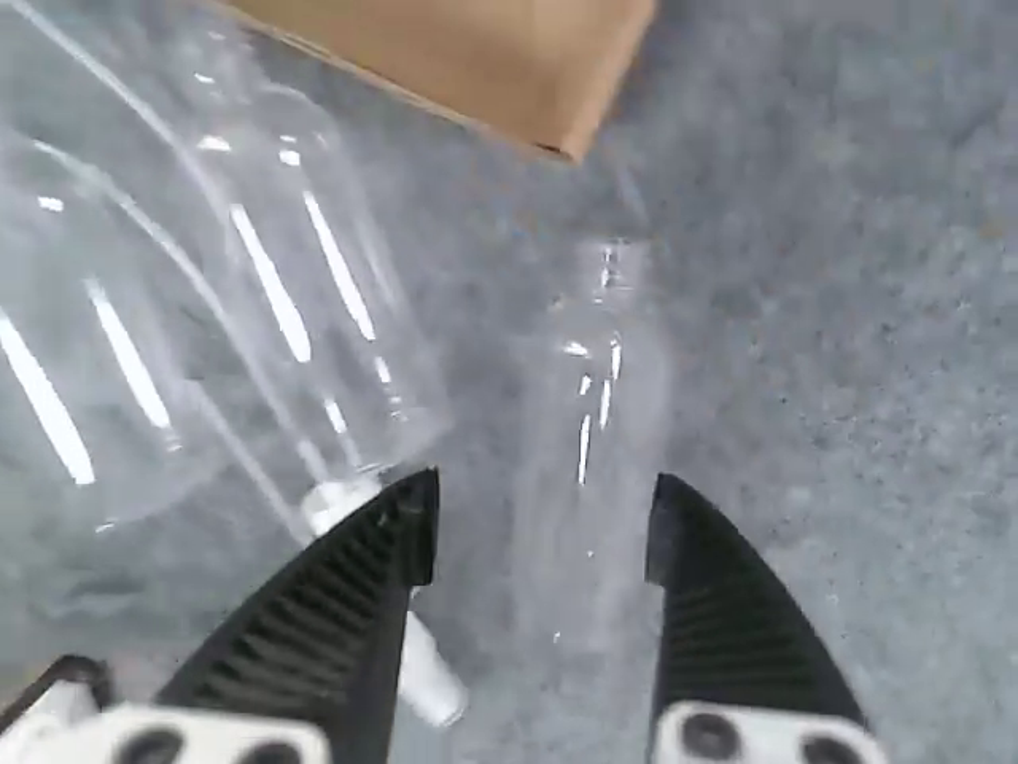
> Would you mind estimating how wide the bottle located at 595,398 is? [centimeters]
I'd put it at 4.4 cm.
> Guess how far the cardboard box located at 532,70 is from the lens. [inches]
I'd say 7.6 in.
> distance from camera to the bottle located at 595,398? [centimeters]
Around 22.3 cm.
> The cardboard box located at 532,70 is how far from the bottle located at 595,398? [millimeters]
Around 96 mm, point to point.
